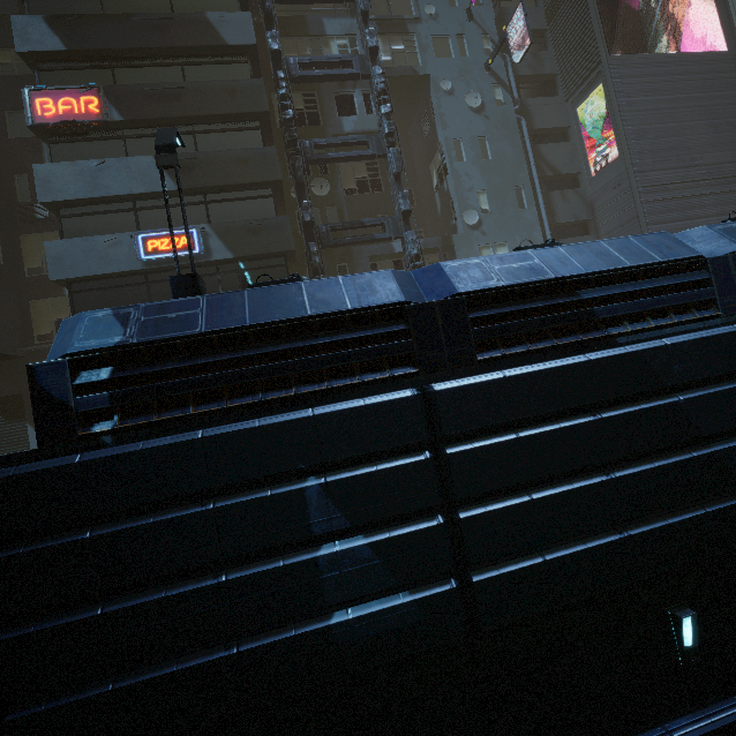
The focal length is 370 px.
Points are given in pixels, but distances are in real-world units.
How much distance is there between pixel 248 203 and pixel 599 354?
14352 millimetres

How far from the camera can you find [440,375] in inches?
236

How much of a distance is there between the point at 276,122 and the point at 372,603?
21.1 metres

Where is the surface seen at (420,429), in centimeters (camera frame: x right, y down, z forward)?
(77, 91, 542)

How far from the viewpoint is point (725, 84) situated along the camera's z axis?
69.9 ft

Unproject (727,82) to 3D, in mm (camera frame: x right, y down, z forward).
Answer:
(20757, -16469, 21353)

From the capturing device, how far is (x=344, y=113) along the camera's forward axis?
63.3 ft

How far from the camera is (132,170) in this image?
14.4m

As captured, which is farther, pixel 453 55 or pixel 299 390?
pixel 453 55

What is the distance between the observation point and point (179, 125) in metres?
15.1

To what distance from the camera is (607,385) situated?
5961 millimetres

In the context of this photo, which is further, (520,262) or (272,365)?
(520,262)

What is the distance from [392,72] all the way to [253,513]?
23311mm

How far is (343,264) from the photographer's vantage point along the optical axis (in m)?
18.5

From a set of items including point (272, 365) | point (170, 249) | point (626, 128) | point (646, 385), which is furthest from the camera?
point (626, 128)

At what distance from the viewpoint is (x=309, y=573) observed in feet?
16.4

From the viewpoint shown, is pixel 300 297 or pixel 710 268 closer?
pixel 300 297

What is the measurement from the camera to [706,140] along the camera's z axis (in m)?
20.8

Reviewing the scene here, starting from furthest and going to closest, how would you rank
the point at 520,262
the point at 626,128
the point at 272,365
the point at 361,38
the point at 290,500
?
the point at 626,128 > the point at 361,38 > the point at 520,262 > the point at 272,365 > the point at 290,500

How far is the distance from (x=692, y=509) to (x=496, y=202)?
18.1 meters

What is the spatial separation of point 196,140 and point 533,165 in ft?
57.0

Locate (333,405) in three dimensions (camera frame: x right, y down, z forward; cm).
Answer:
(-49, 55, 532)

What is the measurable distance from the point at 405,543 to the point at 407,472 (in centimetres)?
100
